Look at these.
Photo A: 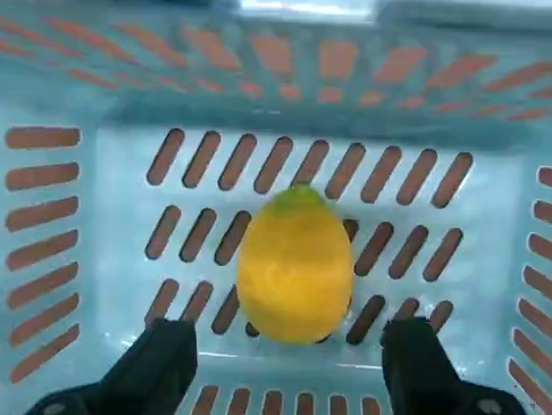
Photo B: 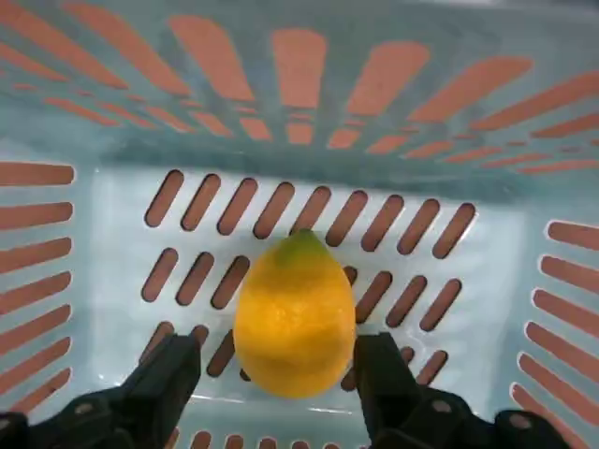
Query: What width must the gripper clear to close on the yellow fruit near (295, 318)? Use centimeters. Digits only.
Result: 6.0
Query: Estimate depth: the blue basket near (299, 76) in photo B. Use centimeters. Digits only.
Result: 8.7
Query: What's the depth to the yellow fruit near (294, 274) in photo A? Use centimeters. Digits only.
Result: 22.1
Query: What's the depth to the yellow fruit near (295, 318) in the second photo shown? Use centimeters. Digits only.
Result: 16.7
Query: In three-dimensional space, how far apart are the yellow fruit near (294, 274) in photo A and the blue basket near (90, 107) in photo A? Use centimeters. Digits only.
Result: 14.9
